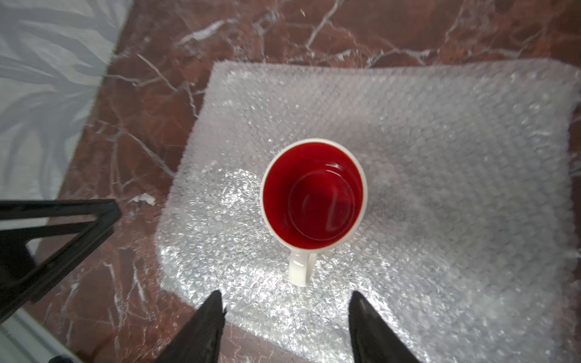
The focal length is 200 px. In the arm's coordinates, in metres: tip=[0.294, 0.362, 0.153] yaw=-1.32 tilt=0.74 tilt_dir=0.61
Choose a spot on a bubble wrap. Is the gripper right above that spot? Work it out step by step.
Bubble wrap: pixel (440, 157)
Where the gripper would land: (324, 261)
Gap right in the picture ≈ 0.123 m
Gap up in the picture ≈ 0.102 m
Picture right, in the arm's axes = (cos(yaw), sin(yaw)) = (cos(-1.32), sin(-1.32)) = (0.248, -0.969)
Picture up, in the arm's axes = (-sin(yaw), cos(yaw)) = (0.969, 0.248)
Move = gap right · picture right + gap up · picture up = 0.123 · (0.248, -0.969) + 0.102 · (0.969, 0.248) = (0.129, -0.094) m
Goal = tip + move = (0.294, 0.362) + (0.129, -0.094) = (0.423, 0.268) m
Distance to move = √(0.129² + (-0.094)²) = 0.160 m
Lined up (within 0.02 m)? 0.160 ≥ 0.02, so no
